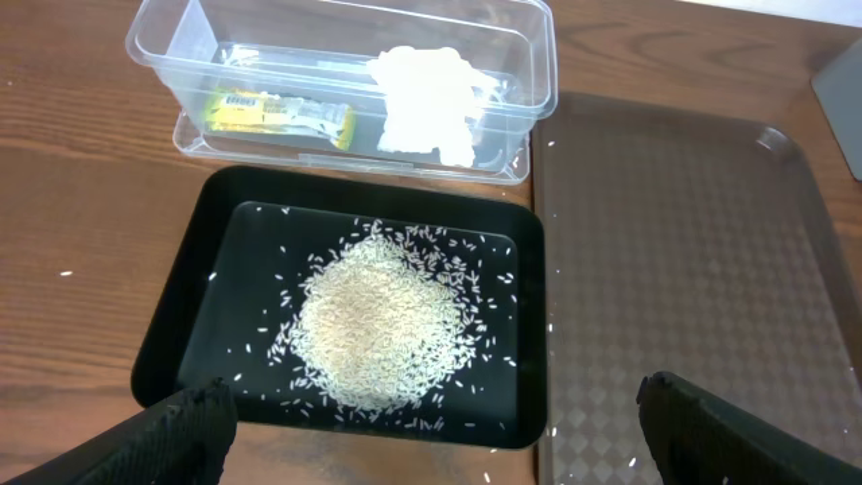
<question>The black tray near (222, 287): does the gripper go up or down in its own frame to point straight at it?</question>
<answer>down</answer>
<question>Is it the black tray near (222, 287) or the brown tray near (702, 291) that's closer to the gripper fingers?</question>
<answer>black tray</answer>
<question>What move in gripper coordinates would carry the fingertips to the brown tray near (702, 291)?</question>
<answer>right 0.241 m, down 0.139 m and forward 0.261 m</answer>
